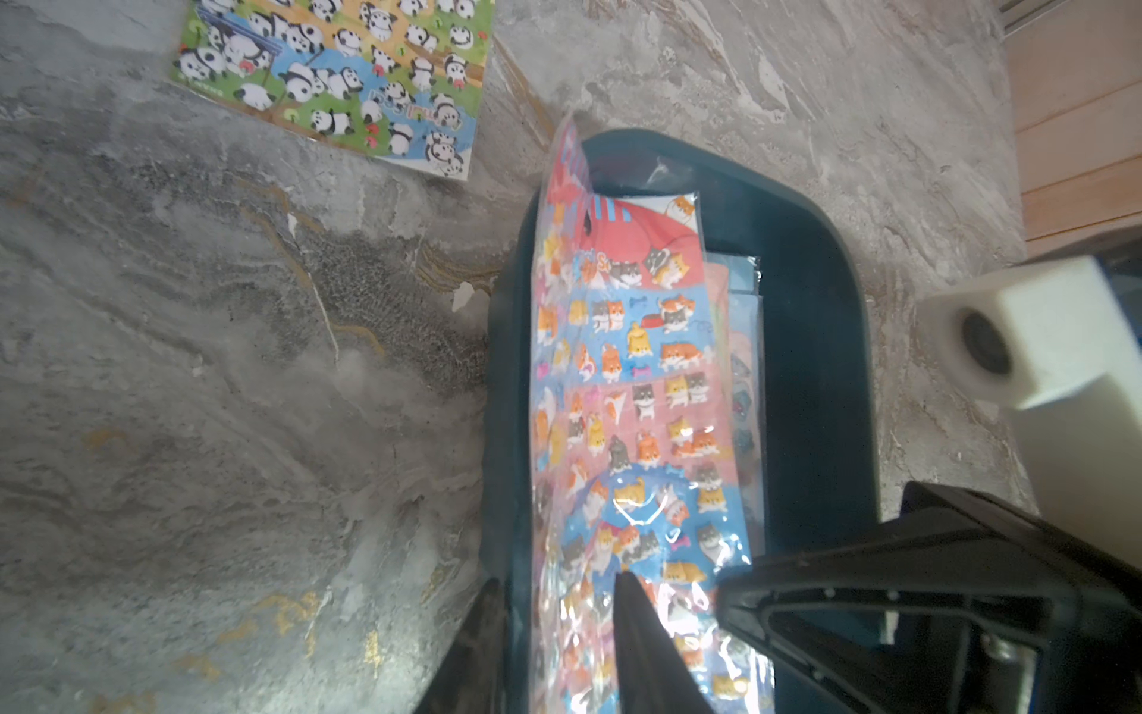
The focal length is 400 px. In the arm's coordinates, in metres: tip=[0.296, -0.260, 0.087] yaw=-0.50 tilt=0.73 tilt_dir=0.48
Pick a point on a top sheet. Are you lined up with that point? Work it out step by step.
Top sheet: pixel (643, 383)
Going straight down, the gripper lands at: (481, 523)
Gap right in the image ≈ 0.049 m
Gap up in the image ≈ 0.051 m
Image right, in the arm's axes = (cos(yaw), sin(yaw)) = (cos(-0.50), sin(-0.50)) = (0.878, -0.479)
Image up, in the arm's axes = (-sin(yaw), cos(yaw)) = (0.479, 0.878)
Move = gap right * image right + gap up * image up = 0.049 * (0.878, -0.479) + 0.051 * (0.479, 0.878) = (0.067, 0.021) m
Target = tip + move = (0.296, -0.260) + (0.067, 0.021) = (0.363, -0.239) m
Length of the move = sqrt(0.067^2 + 0.021^2) = 0.070 m
Lined up (within 0.02 m)? 0.070 >= 0.02, so no
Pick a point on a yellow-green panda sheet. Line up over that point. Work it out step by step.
Yellow-green panda sheet: pixel (345, 74)
Going straight down, the gripper lands at: (481, 523)
Gap right in the image ≈ -0.056 m
Gap up in the image ≈ 0.159 m
Image right, in the arm's axes = (cos(yaw), sin(yaw)) = (cos(-0.50), sin(-0.50)) = (0.878, -0.479)
Image up, in the arm's axes = (-sin(yaw), cos(yaw)) = (0.479, 0.878)
Move = gap right * image right + gap up * image up = -0.056 * (0.878, -0.479) + 0.159 * (0.479, 0.878) = (0.027, 0.166) m
Target = tip + move = (0.296, -0.260) + (0.027, 0.166) = (0.323, -0.094) m
Length of the move = sqrt(0.027^2 + 0.166^2) = 0.168 m
Already lined up (within 0.02 m)? 0.168 >= 0.02, so no
